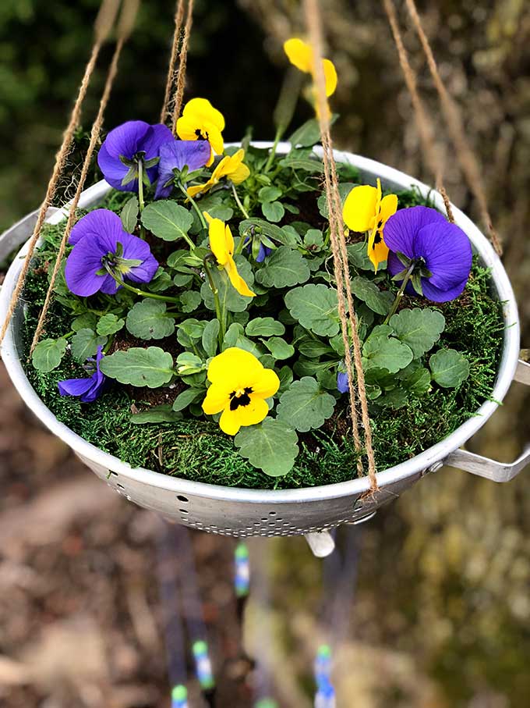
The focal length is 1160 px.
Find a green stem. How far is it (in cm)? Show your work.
Location: (217, 304)
Endpoints: (205, 258), (220, 350)
Apparent size = sqrt((220 - 205)**2 + (350 - 258)**2) = 93 px
True size ~ 5.4 cm
Depth = focal length * true size / apparent size = 1160 * 5.4 / 93 = 67.4 cm
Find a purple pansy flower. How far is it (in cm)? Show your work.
Location: (429, 251)
Endpoints: (396, 212), (462, 290)
Apparent size = sqrt((462 - 396)**2 + (290 - 212)**2) = 102 px
True size ~ 5.7 cm
Depth = focal length * true size / apparent size = 1160 * 5.7 / 102 = 64.8 cm
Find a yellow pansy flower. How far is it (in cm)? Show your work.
Location: (370, 217)
Endpoints: (364, 184), (376, 272)
Apparent size = sqrt((376 - 364)**2 + (272 - 184)**2) = 89 px
True size ~ 4.9 cm
Depth = focal length * true size / apparent size = 1160 * 4.9 / 89 = 63.9 cm
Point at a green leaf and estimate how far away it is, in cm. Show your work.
Location: (139, 366)
Endpoints: (100, 365), (172, 368)
Apparent size = sqrt((172 - 100)**2 + (368 - 365)**2) = 72 px
True size ~ 4.1 cm
Depth = focal length * true size / apparent size = 1160 * 4.1 / 72 = 66.1 cm
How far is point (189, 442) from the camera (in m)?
0.659
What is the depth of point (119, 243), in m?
0.667
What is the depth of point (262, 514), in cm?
64.6
